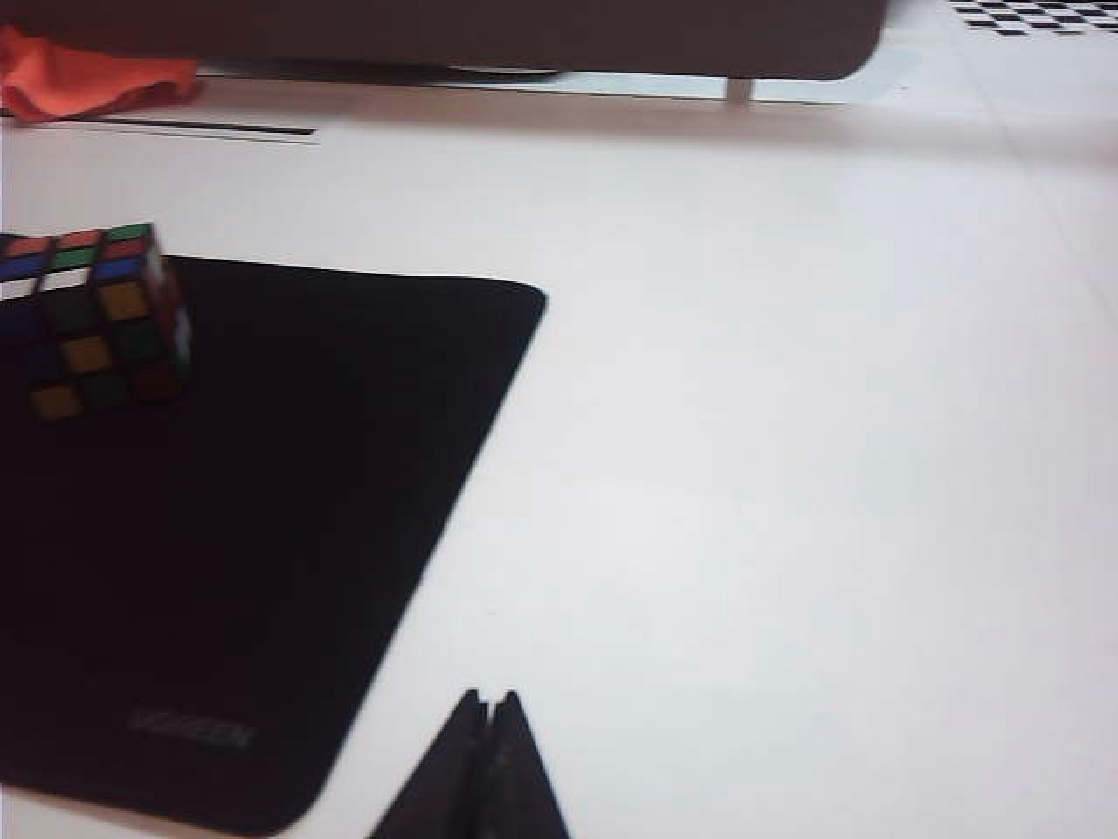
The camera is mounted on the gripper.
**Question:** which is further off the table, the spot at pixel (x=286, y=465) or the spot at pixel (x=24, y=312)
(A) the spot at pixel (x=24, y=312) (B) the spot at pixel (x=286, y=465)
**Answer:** A

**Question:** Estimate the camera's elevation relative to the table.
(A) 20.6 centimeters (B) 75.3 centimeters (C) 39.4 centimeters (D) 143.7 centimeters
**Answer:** A

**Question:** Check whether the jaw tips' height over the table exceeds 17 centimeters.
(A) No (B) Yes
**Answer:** A

